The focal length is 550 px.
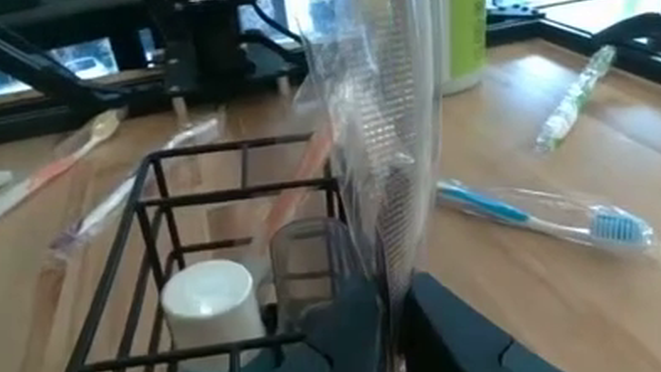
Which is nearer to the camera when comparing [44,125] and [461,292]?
[461,292]

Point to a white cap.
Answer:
(209,300)

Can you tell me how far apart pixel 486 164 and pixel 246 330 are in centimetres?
26.3

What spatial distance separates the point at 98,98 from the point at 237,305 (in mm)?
443

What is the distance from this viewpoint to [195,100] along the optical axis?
1.817 feet

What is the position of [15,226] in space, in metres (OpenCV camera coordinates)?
(-0.221, 0.029, 0.386)

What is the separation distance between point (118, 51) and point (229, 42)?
0.422m

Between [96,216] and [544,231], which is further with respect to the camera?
[96,216]

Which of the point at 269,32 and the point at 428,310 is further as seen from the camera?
the point at 269,32

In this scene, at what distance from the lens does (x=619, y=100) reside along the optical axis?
1.484ft

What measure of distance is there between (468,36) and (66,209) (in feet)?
1.194

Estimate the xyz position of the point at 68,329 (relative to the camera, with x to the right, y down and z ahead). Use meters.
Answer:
(-0.137, 0.075, 0.285)

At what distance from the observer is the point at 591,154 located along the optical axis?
14.95 inches

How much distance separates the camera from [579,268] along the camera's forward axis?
27.7 centimetres

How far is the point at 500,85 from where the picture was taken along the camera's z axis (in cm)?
51.5

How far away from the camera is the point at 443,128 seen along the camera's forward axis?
0.447 meters

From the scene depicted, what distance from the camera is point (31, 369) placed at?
0.262 m

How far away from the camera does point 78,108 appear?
542mm
